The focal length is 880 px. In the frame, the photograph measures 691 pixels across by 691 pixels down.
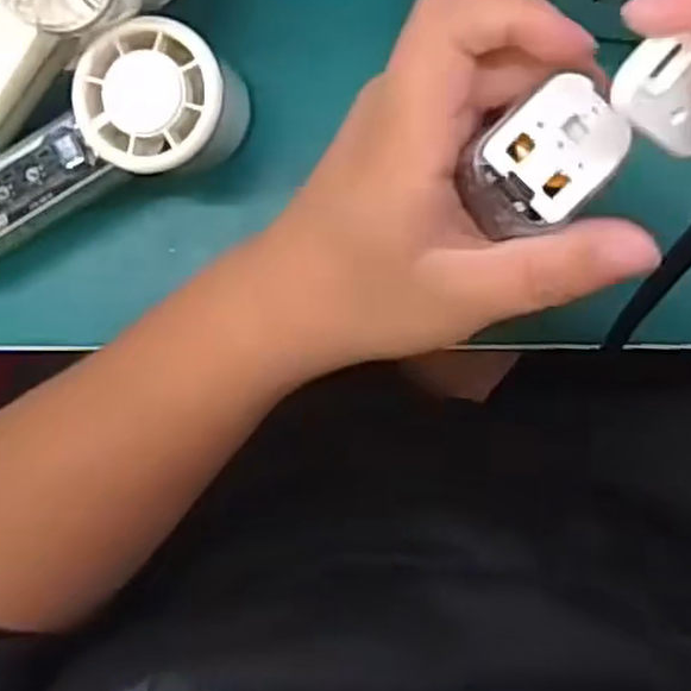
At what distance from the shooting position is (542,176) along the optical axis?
0.710 feet

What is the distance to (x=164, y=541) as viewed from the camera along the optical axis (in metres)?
0.328

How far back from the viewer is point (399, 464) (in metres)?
0.377

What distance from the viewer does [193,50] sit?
31.0 centimetres

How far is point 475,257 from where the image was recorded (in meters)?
0.231

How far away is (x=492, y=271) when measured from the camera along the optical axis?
0.758 feet

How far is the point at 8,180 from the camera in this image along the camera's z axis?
1.126ft

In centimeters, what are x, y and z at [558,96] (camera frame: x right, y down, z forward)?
(5.3, -6.3, 21.6)

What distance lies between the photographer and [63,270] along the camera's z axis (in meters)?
0.417

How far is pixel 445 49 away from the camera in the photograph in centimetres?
21.6

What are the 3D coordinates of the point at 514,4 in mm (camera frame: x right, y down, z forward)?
(42, -86, 212)
